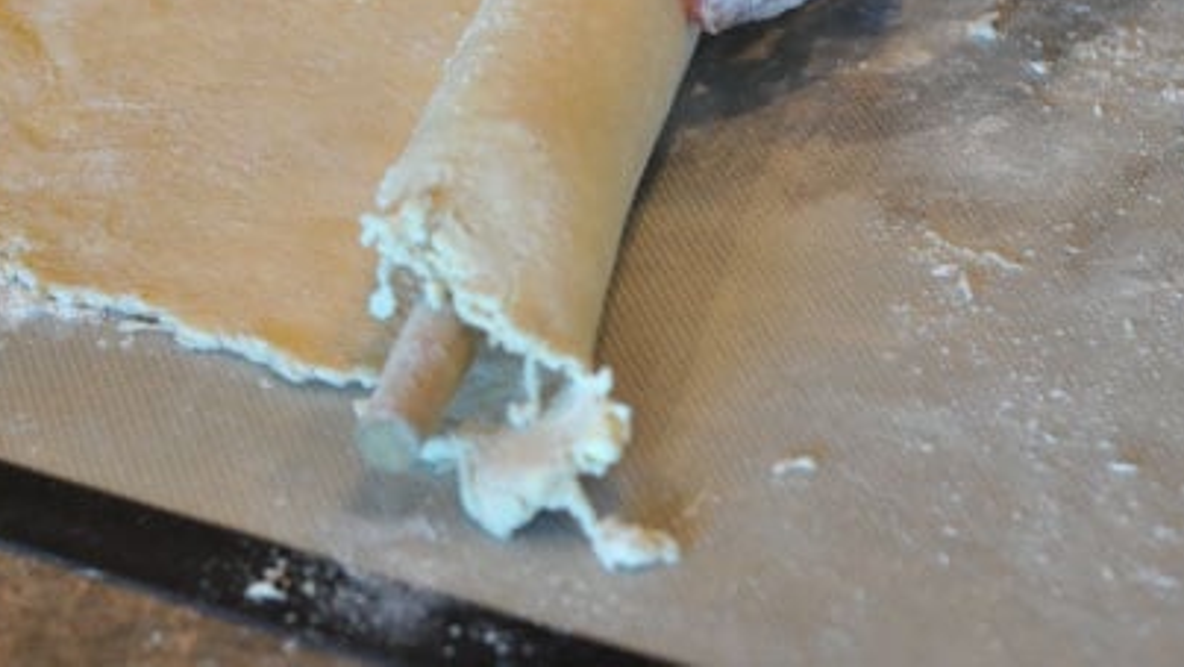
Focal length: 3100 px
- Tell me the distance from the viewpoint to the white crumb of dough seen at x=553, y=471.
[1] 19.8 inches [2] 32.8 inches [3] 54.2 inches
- 2
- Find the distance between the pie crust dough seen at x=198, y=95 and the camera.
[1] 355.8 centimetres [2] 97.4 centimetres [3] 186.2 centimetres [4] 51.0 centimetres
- 2
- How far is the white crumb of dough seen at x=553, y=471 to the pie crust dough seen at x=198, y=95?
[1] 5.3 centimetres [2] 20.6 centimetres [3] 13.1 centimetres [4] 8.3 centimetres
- 2
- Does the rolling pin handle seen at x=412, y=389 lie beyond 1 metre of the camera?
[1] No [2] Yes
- 1
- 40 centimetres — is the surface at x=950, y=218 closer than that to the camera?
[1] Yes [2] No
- 2
